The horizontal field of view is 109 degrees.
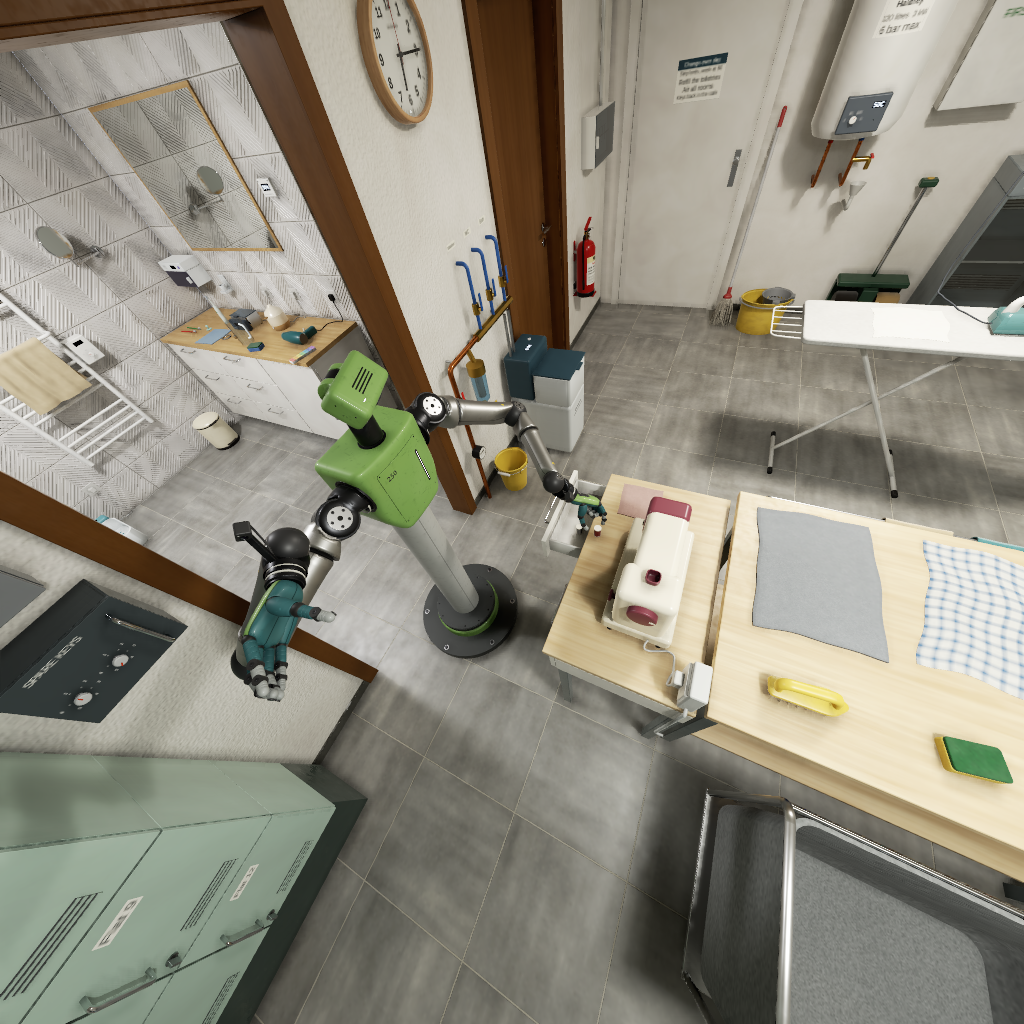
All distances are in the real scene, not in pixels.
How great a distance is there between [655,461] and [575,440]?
577 millimetres

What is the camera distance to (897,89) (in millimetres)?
1972

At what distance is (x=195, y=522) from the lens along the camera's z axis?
2.842 metres

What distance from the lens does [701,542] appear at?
124.5cm

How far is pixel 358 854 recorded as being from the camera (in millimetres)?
1518

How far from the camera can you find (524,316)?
2.666 meters

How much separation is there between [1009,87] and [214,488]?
574.0cm

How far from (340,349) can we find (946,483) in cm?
385.4

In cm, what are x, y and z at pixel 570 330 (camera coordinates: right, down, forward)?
(53.6, -166.2, 331.7)

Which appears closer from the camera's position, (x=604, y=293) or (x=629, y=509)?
(x=629, y=509)

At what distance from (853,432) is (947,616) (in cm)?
200.2

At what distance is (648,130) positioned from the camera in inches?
108.87

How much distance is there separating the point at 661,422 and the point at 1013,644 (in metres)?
2.085

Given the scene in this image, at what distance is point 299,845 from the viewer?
123.4 centimetres

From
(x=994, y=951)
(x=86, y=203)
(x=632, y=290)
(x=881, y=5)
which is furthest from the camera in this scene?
(x=632, y=290)

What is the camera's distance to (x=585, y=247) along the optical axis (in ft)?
9.193

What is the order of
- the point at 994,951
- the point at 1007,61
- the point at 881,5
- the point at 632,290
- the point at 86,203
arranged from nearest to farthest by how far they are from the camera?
the point at 994,951
the point at 881,5
the point at 1007,61
the point at 86,203
the point at 632,290

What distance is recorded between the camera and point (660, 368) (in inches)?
121.97

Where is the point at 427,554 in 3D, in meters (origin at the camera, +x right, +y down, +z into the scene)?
(-0.330, 0.166, 1.414)

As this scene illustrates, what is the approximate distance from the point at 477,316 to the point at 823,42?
9.143 feet

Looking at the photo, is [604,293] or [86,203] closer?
[86,203]

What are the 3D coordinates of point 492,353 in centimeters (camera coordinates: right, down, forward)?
(-11.8, -95.7, 218.6)

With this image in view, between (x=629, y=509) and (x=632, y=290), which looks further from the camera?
(x=632, y=290)
